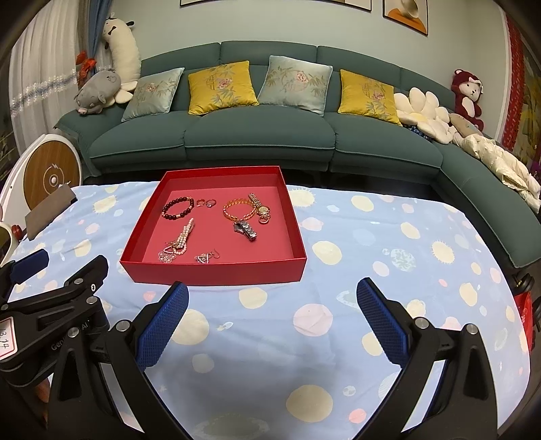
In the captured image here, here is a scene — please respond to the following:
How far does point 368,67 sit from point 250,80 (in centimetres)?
89.2

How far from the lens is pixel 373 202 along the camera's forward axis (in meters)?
0.416

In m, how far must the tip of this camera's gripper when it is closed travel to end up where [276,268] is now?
0.114

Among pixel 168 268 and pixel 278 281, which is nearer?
pixel 168 268

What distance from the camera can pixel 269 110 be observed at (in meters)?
1.028

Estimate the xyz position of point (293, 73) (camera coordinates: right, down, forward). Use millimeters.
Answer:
(140, -889, 1042)

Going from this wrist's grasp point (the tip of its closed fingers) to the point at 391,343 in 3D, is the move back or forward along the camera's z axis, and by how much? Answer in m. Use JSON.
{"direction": "back", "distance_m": 0.065}

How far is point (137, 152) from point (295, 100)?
935 mm

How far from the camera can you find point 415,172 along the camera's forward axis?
2.962 ft

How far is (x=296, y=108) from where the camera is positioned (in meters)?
1.116

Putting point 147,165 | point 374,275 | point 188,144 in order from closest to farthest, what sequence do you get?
point 374,275, point 188,144, point 147,165

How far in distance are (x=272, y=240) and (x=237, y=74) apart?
1.232 meters

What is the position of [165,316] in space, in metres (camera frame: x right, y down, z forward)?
(-0.048, 0.044, 0.078)

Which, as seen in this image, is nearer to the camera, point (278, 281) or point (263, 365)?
point (263, 365)

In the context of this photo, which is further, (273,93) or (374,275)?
(273,93)

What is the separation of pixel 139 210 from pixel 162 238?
0.116 meters

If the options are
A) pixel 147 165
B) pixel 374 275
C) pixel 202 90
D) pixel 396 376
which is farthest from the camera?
pixel 202 90

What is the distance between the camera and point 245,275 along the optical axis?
245 mm

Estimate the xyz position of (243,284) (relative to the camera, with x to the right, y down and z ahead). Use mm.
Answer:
(-35, 84, 259)

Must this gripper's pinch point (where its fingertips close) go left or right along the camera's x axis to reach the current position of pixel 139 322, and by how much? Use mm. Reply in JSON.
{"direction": "left", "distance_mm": 55}

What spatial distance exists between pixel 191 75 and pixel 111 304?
4.753 ft

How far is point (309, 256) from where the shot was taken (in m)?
0.303

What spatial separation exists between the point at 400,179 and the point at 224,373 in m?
1.221

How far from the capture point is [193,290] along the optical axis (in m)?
0.248

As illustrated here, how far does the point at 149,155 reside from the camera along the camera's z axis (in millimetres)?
893

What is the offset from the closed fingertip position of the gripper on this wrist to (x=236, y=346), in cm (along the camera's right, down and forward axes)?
(-3.9, 10.4, 6.9)

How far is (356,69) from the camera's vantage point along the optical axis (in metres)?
1.133
